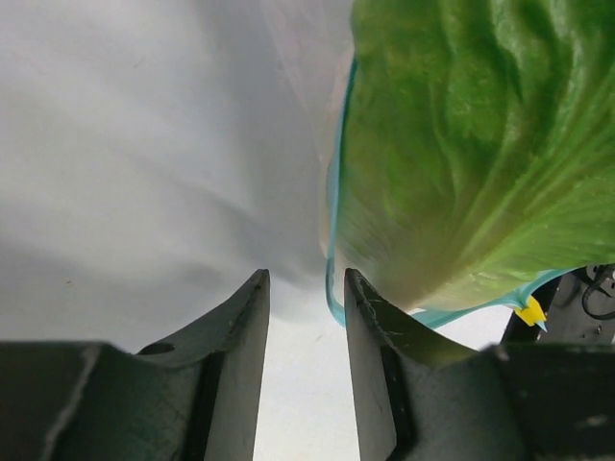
Of the surface at column 162, row 190 and the surface at column 336, row 92, nearest the camera position is the surface at column 162, row 190.
distance from the surface at column 48, row 363 to the surface at column 220, row 93 is roughly 15.3 cm
Between the surface at column 22, row 214 and the surface at column 220, row 93, the more distant from the lens is the surface at column 220, row 93.
The surface at column 16, row 198 has a depth from the camera of 13.8 cm.
From the camera's viewpoint, the farther of the surface at column 48, row 363 and the surface at column 16, row 314 is the surface at column 16, row 314.
The vector from the surface at column 16, row 198 to the surface at column 16, row 314 has a length of 4.5 cm.
As the crow flies, the surface at column 336, row 92 to the surface at column 162, row 190 is 10.0 cm.
